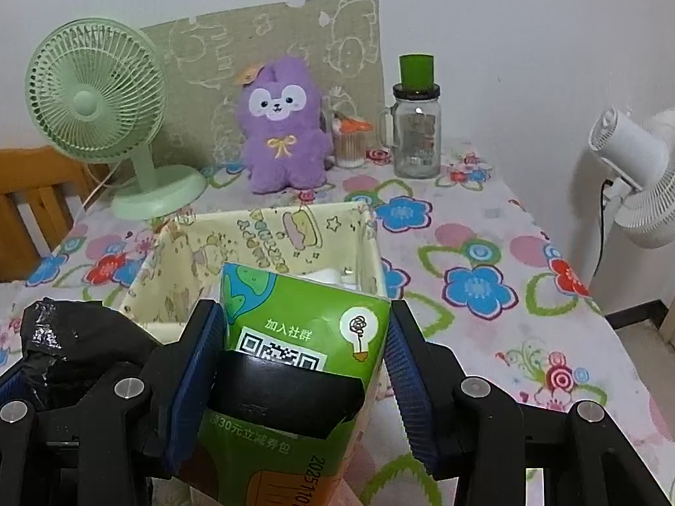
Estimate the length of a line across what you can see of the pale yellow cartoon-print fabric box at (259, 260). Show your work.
Real size ≈ 20.5 cm
Opposite edges: (129, 288), (376, 235)
Size in the image = sqrt((376 - 129)^2 + (288 - 235)^2) = 253 px
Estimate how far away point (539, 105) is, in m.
0.679
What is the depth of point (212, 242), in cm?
39.2
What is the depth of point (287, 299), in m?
0.107
